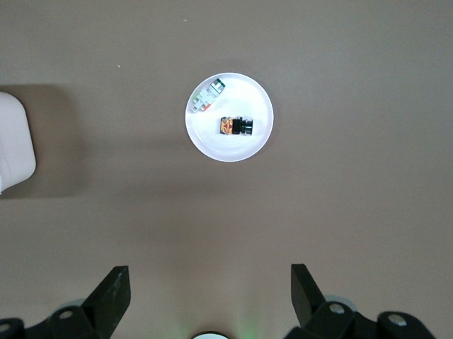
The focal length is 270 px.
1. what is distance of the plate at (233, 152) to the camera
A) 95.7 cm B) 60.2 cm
B
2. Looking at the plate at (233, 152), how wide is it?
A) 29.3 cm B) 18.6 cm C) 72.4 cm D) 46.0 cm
B
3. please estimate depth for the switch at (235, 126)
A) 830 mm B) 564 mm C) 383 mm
B
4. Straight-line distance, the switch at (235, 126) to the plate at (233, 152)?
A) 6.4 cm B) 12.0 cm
A
